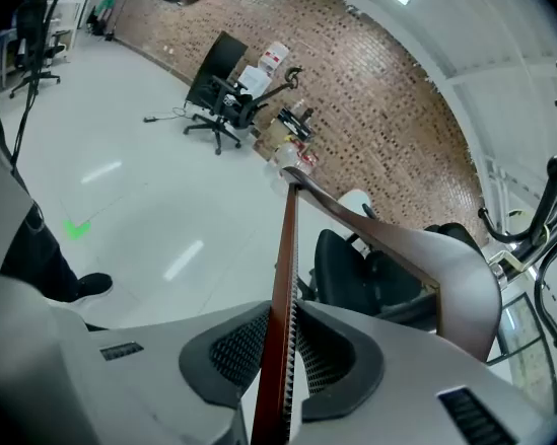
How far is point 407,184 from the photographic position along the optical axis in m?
3.135

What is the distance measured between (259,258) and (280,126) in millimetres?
2516

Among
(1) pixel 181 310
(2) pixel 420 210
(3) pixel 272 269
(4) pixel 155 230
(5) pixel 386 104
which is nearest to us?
(1) pixel 181 310

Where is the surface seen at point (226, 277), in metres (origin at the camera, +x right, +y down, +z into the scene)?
(-0.550, 0.581, 1.549)

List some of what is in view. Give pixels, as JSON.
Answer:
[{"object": "clothes hanger", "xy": [291, 248]}]

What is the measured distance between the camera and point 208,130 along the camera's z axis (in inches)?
106.14

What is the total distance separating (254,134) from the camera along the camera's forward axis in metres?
3.636

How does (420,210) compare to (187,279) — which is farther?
(420,210)

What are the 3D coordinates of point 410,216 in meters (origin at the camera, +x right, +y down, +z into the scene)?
(3.710, -0.173, 3.551)

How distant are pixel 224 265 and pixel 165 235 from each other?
2.262 ft

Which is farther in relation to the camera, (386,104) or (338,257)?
(386,104)

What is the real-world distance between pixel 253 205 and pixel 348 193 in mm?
2464

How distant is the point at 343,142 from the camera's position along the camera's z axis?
123.05 inches

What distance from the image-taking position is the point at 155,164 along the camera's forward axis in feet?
5.504

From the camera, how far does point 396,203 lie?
3505 millimetres

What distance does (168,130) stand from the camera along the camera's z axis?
2.081 metres

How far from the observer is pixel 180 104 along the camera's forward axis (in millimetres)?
2601

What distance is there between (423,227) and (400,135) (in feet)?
9.271
